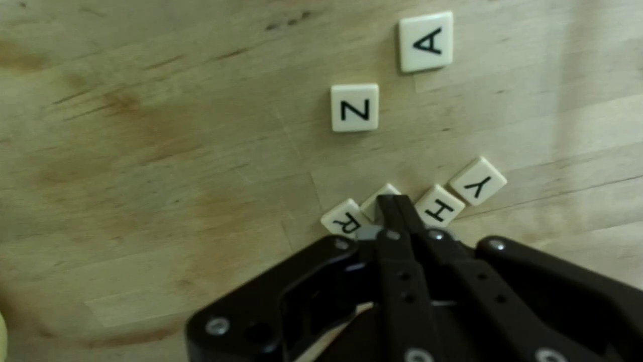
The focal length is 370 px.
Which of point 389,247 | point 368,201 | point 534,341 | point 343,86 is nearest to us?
point 534,341

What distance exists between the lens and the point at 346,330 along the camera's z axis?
0.287 feet

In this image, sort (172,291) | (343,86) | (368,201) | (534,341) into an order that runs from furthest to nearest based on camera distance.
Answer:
(172,291) → (368,201) → (343,86) → (534,341)

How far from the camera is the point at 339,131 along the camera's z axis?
15.7cm

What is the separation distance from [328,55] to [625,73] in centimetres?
11.8

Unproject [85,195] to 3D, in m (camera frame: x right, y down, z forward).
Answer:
(-0.111, 0.006, 0.172)

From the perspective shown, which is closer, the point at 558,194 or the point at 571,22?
the point at 571,22

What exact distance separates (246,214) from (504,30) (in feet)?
0.44

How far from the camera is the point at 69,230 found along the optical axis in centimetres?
18.2

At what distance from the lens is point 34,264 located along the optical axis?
193 mm

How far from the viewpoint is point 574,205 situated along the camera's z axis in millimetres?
178

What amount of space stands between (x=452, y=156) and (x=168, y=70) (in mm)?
124

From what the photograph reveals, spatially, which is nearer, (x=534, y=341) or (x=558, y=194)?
(x=534, y=341)

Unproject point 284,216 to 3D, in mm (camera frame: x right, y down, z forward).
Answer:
(-19, 17, 179)

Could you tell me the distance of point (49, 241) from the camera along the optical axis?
0.607 feet

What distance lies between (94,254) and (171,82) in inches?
4.16

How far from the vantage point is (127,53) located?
0.14 meters

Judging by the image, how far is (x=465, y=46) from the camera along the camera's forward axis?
0.14m

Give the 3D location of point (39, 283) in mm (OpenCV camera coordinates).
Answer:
(-154, 55, 200)

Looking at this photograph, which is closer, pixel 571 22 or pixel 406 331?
pixel 406 331

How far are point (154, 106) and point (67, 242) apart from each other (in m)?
0.09

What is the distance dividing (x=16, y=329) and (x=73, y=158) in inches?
5.23

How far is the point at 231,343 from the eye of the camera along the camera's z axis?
8.2 centimetres
